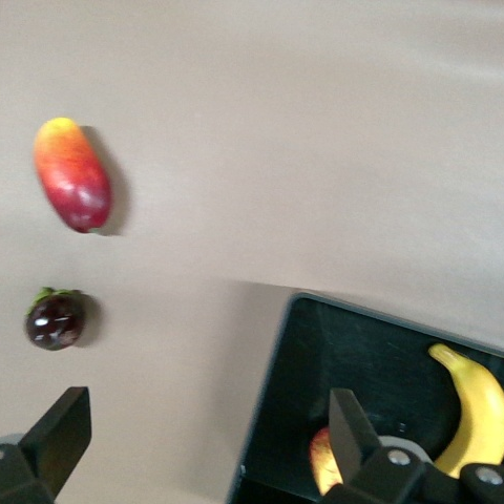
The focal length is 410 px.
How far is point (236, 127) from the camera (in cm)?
42.8
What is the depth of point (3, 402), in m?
0.482
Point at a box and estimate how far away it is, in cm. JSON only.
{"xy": [369, 353], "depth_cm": 42.5}
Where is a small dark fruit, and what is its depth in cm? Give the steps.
Position in the image: (56, 320)
Endpoints: (55, 291), (55, 350)
Apparent span = 350 - 291 = 59 px
True span ≈ 6.1 cm
Depth = focal length × true span / apparent span = 410 × 6.1 / 59 = 42.4 cm
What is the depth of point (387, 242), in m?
0.418
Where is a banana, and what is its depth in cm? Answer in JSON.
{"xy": [480, 410], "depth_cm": 38.3}
